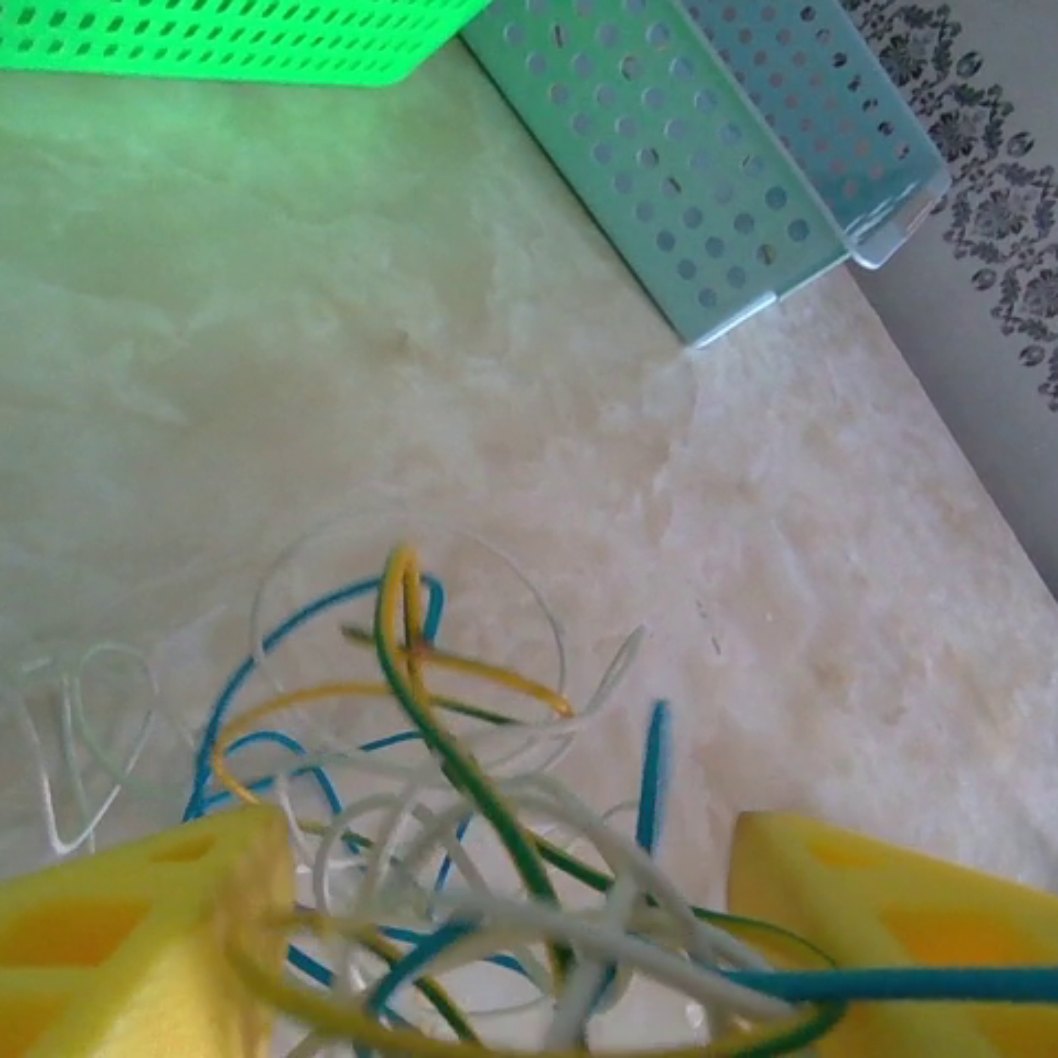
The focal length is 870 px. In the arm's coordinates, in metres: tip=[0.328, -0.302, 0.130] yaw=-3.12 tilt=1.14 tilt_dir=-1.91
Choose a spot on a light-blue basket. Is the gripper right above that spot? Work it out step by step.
Light-blue basket: at (695, 133)
Spot straight below the gripper: (159, 948)
Error right in the image ≈ 0.117 m
Error up in the image ≈ 0.287 m
Image right, in the arm's axes = (cos(yaw), sin(yaw)) = (cos(-3.12), sin(-3.12)) = (-1.000, -0.022)
Image up, in the arm's axes = (-sin(yaw), cos(yaw)) = (0.022, -1.000)
Move = error right × image right + error up × image up = 0.117 × (-1.000, -0.022) + 0.287 × (0.022, -1.000) = (-0.111, -0.290) m
Goal = tip + move = (0.328, -0.302) + (-0.111, -0.290) = (0.217, -0.592) m
Length of the move = √((-0.111)² + (-0.290)²) = 0.311 m
Lined up (within 0.02 m)? 0.311 ≥ 0.02, so no
